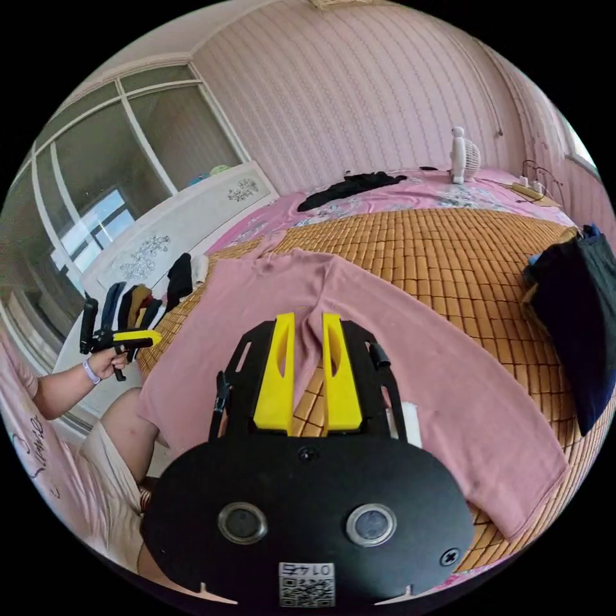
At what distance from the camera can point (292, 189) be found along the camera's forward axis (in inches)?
61.59

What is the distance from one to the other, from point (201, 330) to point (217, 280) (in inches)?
7.35

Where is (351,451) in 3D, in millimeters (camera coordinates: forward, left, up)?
(44, -13, -41)

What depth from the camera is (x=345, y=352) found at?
0.09 m

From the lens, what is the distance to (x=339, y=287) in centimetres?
35.8

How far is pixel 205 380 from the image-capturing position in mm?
320

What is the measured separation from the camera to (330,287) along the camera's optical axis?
367 mm

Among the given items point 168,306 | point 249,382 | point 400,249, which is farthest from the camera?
point 168,306

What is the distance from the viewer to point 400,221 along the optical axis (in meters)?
0.46

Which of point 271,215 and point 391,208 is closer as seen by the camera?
point 391,208

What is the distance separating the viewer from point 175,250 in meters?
0.99

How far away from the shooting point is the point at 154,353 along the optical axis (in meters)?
0.50

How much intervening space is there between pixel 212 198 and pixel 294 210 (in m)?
0.75

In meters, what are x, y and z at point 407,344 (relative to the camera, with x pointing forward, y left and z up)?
(0.223, -0.134, -0.041)

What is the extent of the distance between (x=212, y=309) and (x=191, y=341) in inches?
4.63

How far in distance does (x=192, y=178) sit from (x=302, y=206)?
3.886 feet

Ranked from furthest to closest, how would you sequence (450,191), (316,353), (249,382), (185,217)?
(185,217), (450,191), (316,353), (249,382)

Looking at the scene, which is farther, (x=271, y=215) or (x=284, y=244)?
(x=271, y=215)

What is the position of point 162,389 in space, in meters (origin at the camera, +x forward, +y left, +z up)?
(0.351, 0.386, -0.198)

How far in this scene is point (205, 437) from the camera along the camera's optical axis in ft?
0.76

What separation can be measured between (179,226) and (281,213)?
74.1cm

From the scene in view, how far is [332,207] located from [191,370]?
0.88 metres
